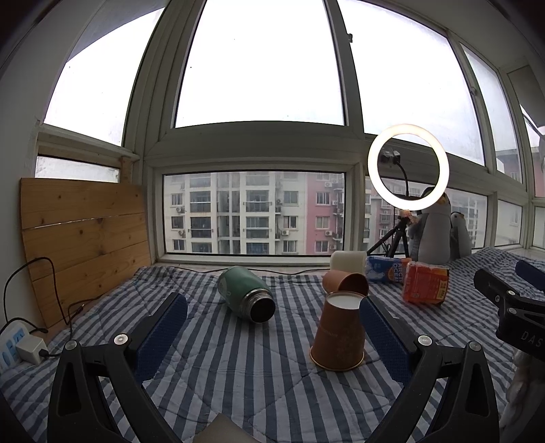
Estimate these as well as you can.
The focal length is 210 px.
[request] Do you have the green flask in sight?
[reply] Yes
[request] Does the photo show a brown paper cup?
[reply] Yes
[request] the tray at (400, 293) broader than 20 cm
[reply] This photo doesn't show any tray.
